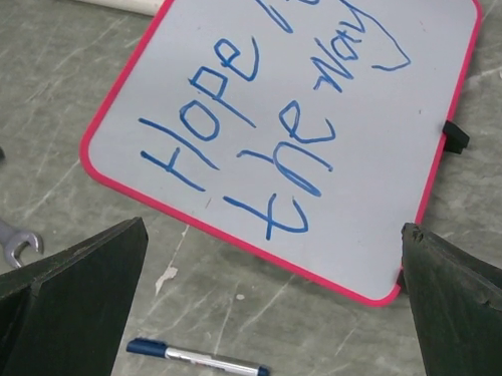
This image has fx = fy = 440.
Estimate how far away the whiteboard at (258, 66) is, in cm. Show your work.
True size ≈ 27.9 cm
Opposite edges: (154, 19), (441, 150)
Size in the image = sqrt((441 - 154)^2 + (150 - 19)^2) = 315 px
Distance from the camera = focal length * true size / size in the image = 440 * 27.9 / 315 = 39.0 cm
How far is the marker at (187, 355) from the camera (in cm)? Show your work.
True size ≈ 14.2 cm
Opposite edges: (129, 343), (270, 372)
Size in the image = sqrt((270 - 129)^2 + (372 - 343)^2) = 144 px
Distance from the camera = focal length * true size / size in the image = 440 * 14.2 / 144 = 43.4 cm
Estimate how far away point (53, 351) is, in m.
0.092
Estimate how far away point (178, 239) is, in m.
0.463
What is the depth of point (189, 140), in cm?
33.3
